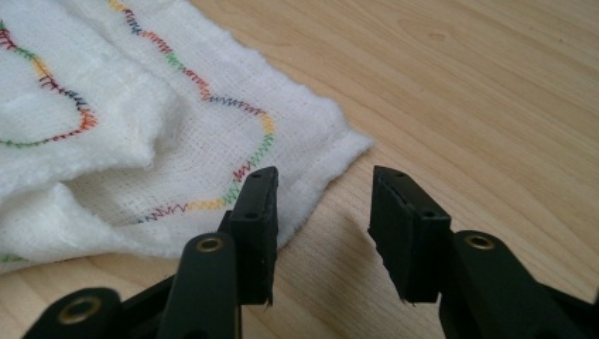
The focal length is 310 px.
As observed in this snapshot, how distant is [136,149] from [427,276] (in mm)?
104

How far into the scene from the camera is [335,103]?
0.14m

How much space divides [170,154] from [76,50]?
6.2cm

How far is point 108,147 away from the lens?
4.35 inches

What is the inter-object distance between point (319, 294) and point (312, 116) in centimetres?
7.4

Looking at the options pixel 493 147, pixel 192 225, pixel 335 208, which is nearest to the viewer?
pixel 192 225

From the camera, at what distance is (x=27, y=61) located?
0.12m

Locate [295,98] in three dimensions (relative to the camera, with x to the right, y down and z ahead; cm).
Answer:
(-0.1, -3.2, 14.1)

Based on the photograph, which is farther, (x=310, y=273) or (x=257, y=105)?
(x=257, y=105)

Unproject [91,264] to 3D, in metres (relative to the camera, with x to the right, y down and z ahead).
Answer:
(-0.070, 0.032, 0.103)

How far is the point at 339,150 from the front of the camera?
0.13 metres

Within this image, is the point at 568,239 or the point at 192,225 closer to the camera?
the point at 192,225

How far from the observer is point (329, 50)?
16.0cm

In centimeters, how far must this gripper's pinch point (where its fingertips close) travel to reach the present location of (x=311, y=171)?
1.5

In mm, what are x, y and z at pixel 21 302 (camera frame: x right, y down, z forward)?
(-87, 42, 96)

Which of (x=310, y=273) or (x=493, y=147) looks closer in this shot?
(x=310, y=273)

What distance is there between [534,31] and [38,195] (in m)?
0.25

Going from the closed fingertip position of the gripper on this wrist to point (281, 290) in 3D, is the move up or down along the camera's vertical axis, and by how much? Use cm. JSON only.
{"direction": "down", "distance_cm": 3.5}

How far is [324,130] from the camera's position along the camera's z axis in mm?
135

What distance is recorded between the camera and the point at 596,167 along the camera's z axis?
140mm

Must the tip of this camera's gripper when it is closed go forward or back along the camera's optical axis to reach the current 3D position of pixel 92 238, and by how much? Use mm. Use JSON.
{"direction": "back", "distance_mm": 32}

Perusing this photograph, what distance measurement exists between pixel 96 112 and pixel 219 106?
4.7 cm

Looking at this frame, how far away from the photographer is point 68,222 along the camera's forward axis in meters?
0.08

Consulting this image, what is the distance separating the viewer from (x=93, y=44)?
0.430 feet

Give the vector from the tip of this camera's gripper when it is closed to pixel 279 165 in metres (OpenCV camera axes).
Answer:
(-0.017, -0.008, 0.012)

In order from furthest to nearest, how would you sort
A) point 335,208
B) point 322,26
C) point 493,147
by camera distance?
point 322,26
point 493,147
point 335,208

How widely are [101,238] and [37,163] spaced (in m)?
0.03
